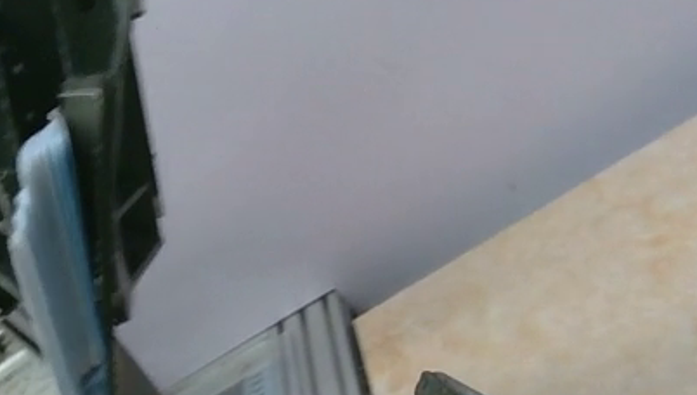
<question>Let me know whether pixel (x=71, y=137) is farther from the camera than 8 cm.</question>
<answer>yes</answer>
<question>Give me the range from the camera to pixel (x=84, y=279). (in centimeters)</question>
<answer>Around 16.4 cm.</answer>
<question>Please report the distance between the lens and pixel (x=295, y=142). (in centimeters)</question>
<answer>Somewhere near 74.0 cm.</answer>
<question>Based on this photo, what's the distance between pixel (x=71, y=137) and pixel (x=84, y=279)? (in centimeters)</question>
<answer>Close to 3.3 cm.</answer>
